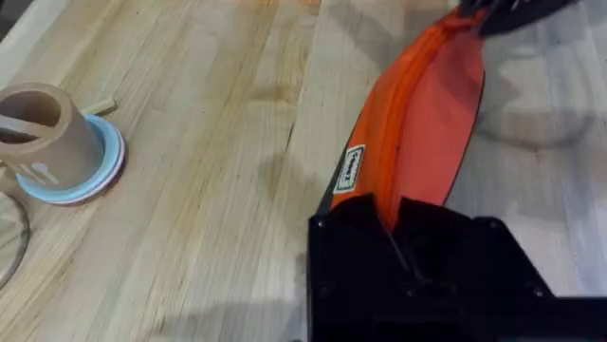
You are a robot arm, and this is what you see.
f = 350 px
(1) Need depth of the cup at (51, 135) from the camera. A rough figure will do. Tell me briefly.
Solution: 0.23 metres.
(2) Estimate the distance between the camera and the spot at (317, 47). A rough figure will do. Answer in a sentence.
Solution: The camera is 0.35 metres from the spot at (317, 47).
(3) depth of the spot at (82, 125)
A rough figure will do. Tell me briefly.
Solution: 0.25 metres, roughly.
(4) Where along the depth axis is the spot at (116, 113), counting from the camera? A rough figure will do. Answer in a sentence.
Solution: The camera is 0.31 metres from the spot at (116, 113).
(5) How far back from the lens is the spot at (520, 207)? A rough figure will do. Answer in a sentence.
Solution: That's 0.27 metres.
(6) closer one? the spot at (211, 109) / the spot at (394, 80)
Tell me briefly.
Solution: The spot at (394, 80), it seems.
(7) Are the camera and the spot at (192, 310) less than 0.15 metres apart?
Solution: no
(8) How far is the cup at (51, 135) located from the spot at (116, 113)? A rough figure will do. Tell me briefly.
Solution: Somewhere around 0.09 metres.
